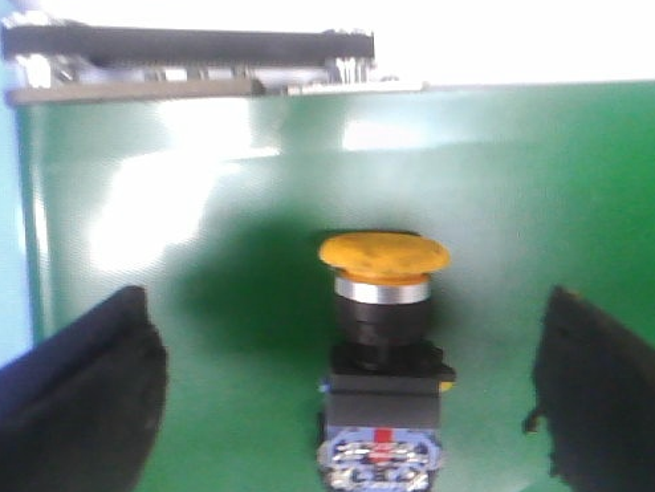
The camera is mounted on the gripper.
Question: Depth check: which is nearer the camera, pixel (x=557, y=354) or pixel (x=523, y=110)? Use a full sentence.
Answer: In the comparison between pixel (x=557, y=354) and pixel (x=523, y=110), the closer to the camera is pixel (x=557, y=354).

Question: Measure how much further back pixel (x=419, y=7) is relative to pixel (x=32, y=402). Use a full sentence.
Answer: Along the optical axis, pixel (x=419, y=7) is offset behind pixel (x=32, y=402) by 5.5 inches.

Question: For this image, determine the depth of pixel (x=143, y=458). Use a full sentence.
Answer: Along the camera's viewing axis, pixel (x=143, y=458) is 4.3 inches out.

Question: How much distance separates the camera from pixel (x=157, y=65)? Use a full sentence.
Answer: From where the picture was taken, pixel (x=157, y=65) is about 8.3 inches away.

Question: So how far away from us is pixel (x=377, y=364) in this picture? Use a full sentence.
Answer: Relative to the camera, pixel (x=377, y=364) sits at a depth of 7.9 inches.

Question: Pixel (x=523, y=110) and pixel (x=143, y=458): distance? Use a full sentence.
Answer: From pixel (x=523, y=110) to pixel (x=143, y=458) it is 6.2 inches.

